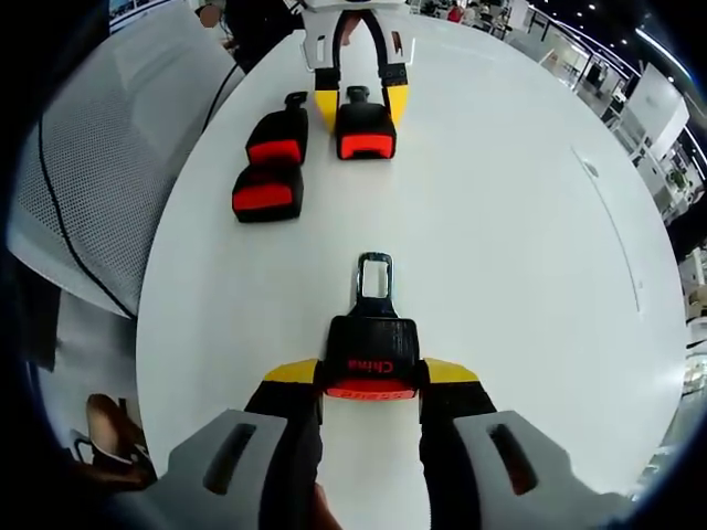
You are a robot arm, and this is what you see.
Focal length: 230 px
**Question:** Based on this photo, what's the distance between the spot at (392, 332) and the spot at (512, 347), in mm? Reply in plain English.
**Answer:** A straight line from the spot at (392, 332) to the spot at (512, 347) would be 98 mm long.

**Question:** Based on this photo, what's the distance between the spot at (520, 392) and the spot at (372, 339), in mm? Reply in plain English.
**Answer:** A straight line from the spot at (520, 392) to the spot at (372, 339) would be 125 mm long.

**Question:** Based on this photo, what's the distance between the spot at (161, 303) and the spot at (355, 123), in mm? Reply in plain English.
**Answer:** A straight line from the spot at (161, 303) to the spot at (355, 123) would be 220 mm long.

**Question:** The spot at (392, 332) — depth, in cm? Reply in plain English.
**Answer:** The spot at (392, 332) appears at a camera distance of 12.2 cm.

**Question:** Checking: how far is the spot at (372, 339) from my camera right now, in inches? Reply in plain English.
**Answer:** The distance between the lens and the spot at (372, 339) is 4.7 in.

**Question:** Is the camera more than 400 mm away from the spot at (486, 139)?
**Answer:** No.

